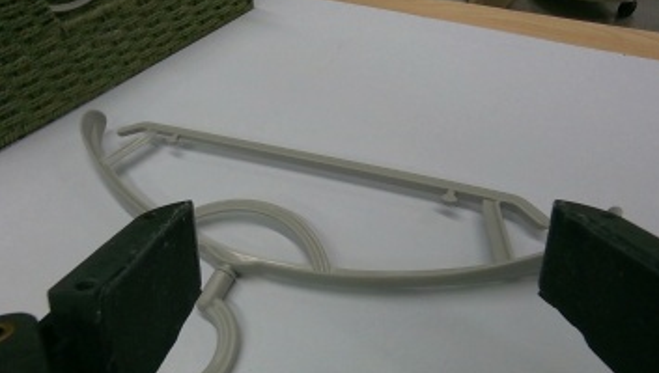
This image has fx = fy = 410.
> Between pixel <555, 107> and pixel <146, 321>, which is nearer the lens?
Pixel <146, 321>, by the look of it.
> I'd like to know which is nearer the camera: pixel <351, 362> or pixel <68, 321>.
Pixel <68, 321>, it seems.
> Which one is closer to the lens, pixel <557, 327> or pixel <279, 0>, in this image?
Pixel <557, 327> is nearer.
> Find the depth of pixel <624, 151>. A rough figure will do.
Somewhere near 277 mm.
